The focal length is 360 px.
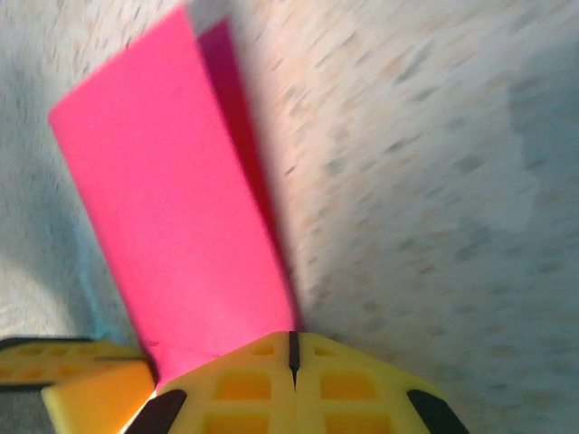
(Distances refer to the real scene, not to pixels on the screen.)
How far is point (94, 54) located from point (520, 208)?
143 mm

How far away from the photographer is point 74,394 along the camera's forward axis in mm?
127

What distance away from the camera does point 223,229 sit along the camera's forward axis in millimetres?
104

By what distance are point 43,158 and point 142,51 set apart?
11.0 cm

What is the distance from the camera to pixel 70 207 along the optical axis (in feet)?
0.567

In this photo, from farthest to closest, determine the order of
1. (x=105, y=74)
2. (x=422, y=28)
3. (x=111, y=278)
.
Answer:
(x=111, y=278) → (x=105, y=74) → (x=422, y=28)

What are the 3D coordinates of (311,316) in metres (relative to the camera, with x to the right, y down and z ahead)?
(0.005, 0.025, 0.093)

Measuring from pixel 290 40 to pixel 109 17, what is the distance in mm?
78

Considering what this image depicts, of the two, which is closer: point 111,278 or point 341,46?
point 341,46

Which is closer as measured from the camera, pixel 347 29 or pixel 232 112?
pixel 347 29

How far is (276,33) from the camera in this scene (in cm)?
8.0

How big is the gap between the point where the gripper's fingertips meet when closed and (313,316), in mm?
11

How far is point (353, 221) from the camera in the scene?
7.9 cm

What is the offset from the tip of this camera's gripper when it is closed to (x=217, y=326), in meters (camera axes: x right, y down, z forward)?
(-0.026, 0.001, 0.025)

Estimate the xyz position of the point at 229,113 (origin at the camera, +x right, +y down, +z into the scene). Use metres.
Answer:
(-0.016, -0.028, 0.094)

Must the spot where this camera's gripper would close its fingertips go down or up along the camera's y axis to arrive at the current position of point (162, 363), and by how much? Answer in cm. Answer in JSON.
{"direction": "down", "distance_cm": 2.6}

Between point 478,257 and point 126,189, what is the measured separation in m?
0.118

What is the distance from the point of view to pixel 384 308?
0.261ft

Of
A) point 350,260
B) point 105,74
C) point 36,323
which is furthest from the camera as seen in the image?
point 36,323

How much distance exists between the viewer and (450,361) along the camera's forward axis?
0.073 metres

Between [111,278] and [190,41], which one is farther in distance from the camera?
[111,278]

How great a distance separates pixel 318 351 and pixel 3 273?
31.8cm

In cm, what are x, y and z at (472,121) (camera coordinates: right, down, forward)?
(3.1, -1.7, 6.0)

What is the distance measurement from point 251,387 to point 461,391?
0.143 feet

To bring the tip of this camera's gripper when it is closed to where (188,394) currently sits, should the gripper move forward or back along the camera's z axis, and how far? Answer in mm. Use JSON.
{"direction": "back", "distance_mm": 32}

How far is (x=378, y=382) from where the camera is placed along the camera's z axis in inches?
2.58

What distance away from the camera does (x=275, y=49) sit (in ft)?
0.266
